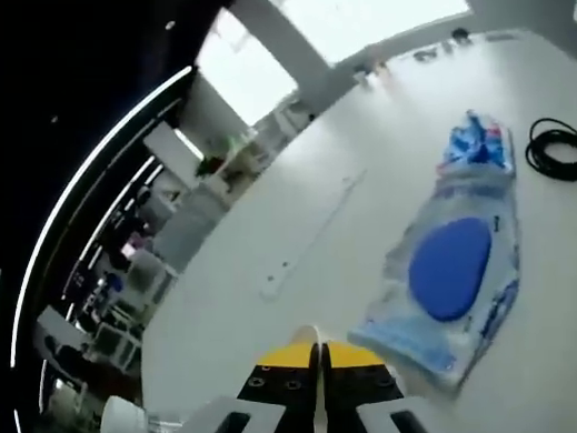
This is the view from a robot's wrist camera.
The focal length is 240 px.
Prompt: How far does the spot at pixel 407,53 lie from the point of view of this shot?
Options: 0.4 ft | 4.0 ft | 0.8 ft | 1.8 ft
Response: 4.0 ft

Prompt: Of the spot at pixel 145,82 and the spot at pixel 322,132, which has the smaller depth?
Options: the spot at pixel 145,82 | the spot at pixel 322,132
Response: the spot at pixel 322,132

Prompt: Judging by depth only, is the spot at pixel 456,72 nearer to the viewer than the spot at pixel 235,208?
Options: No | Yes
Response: Yes

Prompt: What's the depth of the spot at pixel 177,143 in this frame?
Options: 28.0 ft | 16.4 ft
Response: 16.4 ft

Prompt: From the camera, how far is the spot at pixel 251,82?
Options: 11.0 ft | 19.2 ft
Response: 11.0 ft

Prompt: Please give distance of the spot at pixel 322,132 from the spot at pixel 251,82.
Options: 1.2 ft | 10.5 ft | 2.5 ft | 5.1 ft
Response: 10.5 ft

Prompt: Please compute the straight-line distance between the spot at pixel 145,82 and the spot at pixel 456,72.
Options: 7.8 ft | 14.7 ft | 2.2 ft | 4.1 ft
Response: 14.7 ft

